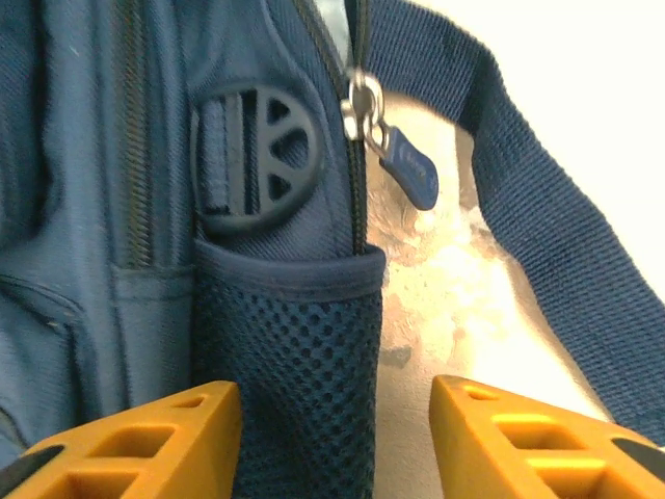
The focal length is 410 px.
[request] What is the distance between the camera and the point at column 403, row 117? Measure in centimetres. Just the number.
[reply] 13.1
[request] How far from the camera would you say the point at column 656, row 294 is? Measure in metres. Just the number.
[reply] 0.099
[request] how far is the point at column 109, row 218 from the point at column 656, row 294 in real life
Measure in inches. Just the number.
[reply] 5.1
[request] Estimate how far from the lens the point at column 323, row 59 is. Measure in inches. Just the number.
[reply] 3.3
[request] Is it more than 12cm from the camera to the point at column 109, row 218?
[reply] No
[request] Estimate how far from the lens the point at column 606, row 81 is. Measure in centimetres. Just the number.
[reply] 10.7
